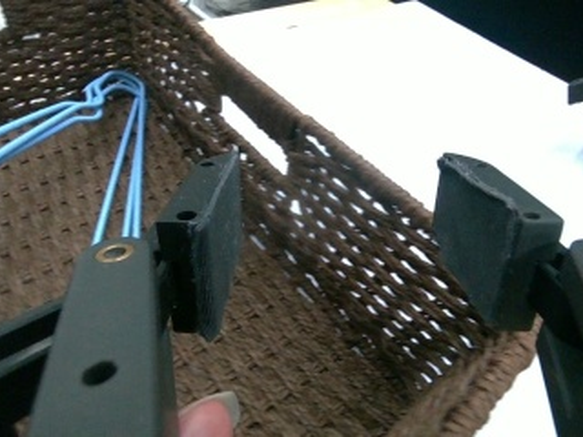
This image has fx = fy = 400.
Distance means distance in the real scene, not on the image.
(1) How long would a straight line from the point at column 183, row 133 to the point at column 88, row 241 be?
Solution: 12.0 cm.
(2) I want to know how far the point at column 367, row 142 is from the camera.
Solution: 39.2 cm.
(3) Not the pixel distance, the real one: how far is the point at column 480, row 337 from the point at column 265, row 257?
Solution: 15.4 cm.
(4) Which is the more faraway one, the point at column 265, row 257 or the point at column 183, row 133?
Solution: The point at column 183, row 133.
(5) What's the range from the camera to the point at column 88, row 241?
Solution: 27.1 cm.
(6) Report the depth value at the point at column 401, row 75.
Solution: 49.3 cm.
(7) camera to the point at column 480, row 337 distance pls
Solution: 16.7 cm.
